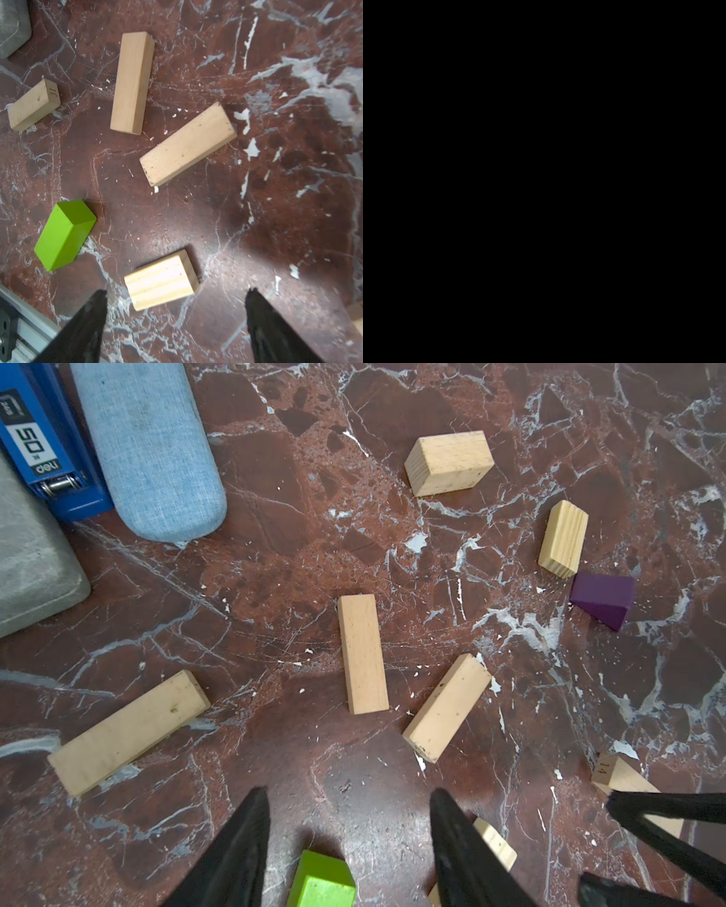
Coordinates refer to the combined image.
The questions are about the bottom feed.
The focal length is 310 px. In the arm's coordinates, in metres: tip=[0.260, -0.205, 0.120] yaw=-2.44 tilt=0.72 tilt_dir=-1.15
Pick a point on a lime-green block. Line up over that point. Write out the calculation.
Lime-green block: at (321, 881)
Where the gripper would land: (308, 756)
Gap right in the picture: about 0.006 m
Gap up in the picture: about -0.056 m
Picture right, in the arm's axes = (cos(yaw), sin(yaw)) = (cos(-2.44), sin(-2.44)) = (-0.764, -0.645)
Picture up, in the arm's axes = (-sin(yaw), cos(yaw)) = (0.645, -0.764)
Move = gap right * picture right + gap up * picture up = 0.006 * (-0.764, -0.645) + (-0.056) * (0.645, -0.764) = (-0.041, 0.039) m
New position = tip + move = (0.260, -0.205) + (-0.041, 0.039) = (0.219, -0.166) m
Distance to move = sqrt((-0.041)^2 + 0.039^2) = 0.057 m
Lined up before the move (within 0.02 m)? 0.057 >= 0.02, so no
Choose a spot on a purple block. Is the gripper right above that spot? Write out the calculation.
Purple block: at (603, 599)
Where the gripper would land: (308, 756)
Gap right in the picture: about 0.246 m
Gap up in the picture: about 0.113 m
Picture right, in the arm's axes = (cos(yaw), sin(yaw)) = (cos(-2.44), sin(-2.44)) = (-0.764, -0.645)
Picture up, in the arm's axes = (-sin(yaw), cos(yaw)) = (0.645, -0.764)
Move = gap right * picture right + gap up * picture up = 0.246 * (-0.764, -0.645) + 0.113 * (0.645, -0.764) = (-0.115, -0.245) m
New position = tip + move = (0.260, -0.205) + (-0.115, -0.245) = (0.145, -0.450) m
Distance to move = sqrt((-0.115)^2 + (-0.245)^2) = 0.271 m
Lined up (within 0.02 m)? 0.271 >= 0.02, so no
